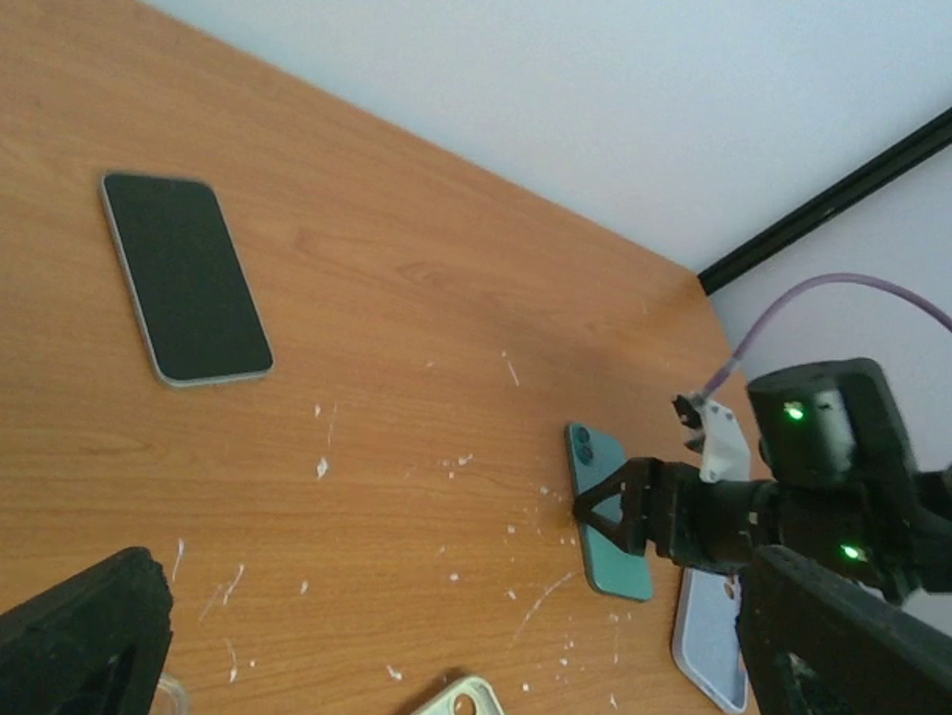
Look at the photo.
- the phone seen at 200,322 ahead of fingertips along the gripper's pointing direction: 262 mm.
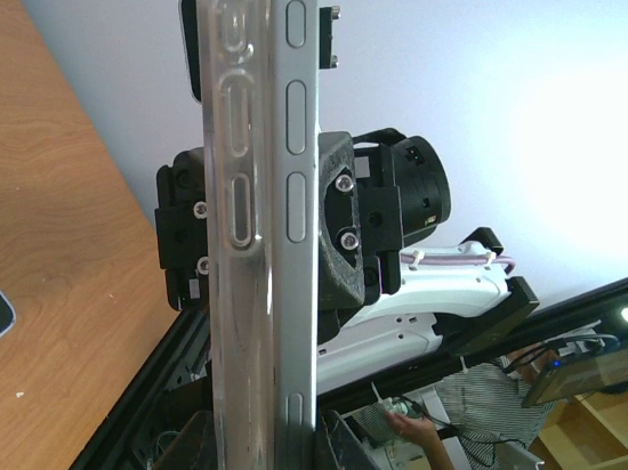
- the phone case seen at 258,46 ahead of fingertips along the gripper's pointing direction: 7 mm.
